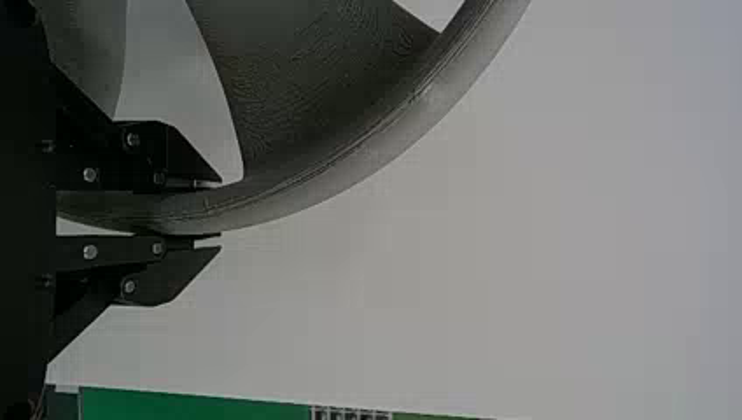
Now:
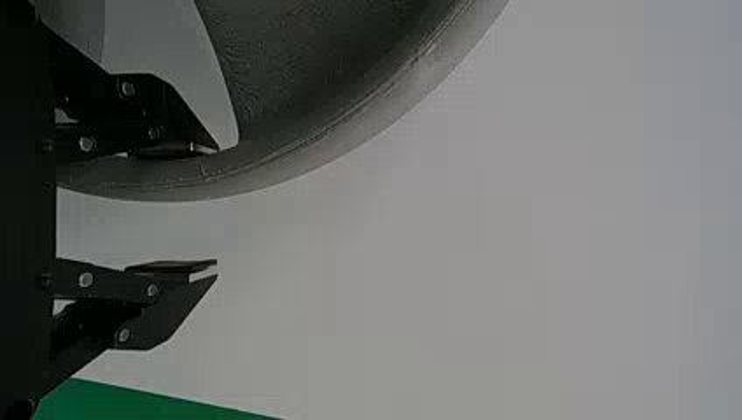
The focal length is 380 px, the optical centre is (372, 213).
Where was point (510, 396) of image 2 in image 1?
[524, 393]
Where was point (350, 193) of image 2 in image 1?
[378, 236]
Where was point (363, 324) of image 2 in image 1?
[396, 344]
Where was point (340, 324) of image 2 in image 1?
[377, 346]
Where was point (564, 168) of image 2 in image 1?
[542, 203]
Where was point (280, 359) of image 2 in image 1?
[327, 382]
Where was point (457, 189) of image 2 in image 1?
[462, 226]
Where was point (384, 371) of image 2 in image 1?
[417, 383]
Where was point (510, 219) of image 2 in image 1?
[506, 245]
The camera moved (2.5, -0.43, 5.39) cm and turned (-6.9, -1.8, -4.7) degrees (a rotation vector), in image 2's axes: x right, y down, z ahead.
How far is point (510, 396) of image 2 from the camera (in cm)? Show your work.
Match in image 1: (524, 393)
Lens distortion: small
Corrected for the turn = (524, 393) rotated by (6.9, 1.8, 4.7) degrees = (517, 353)
Disparity in y = 353 − 396 = -43 px
Pixels from centre = 353 − 213 = 140 px
Depth = (focal length × move down − pixels from centre × move ahead) ÷ disparity = (380 × (-0.43) − 140 × 5.39) ÷ (-43) = (-163.4 − 754.6) ÷ (-43) = -918 ÷ (-43) = 21.3 cm
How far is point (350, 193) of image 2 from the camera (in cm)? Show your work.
Match in image 1: (378, 236)
Lens distortion: small
Corrected for the turn = (378, 236) rotated by (6.9, 1.8, 4.7) degrees = (390, 191)
Disparity in x = 390 − 350 = 40 px
Pixels from centre = 390 − 372 = 18 px
Depth = (focal length × move right − pixels from centre × move ahead) ÷ disparity = (380 × 2.5 − 18 × 5.39) ÷ 40 = (950 − 97.02) ÷ 40 = 852.98 ÷ 40 = 21.3 cm
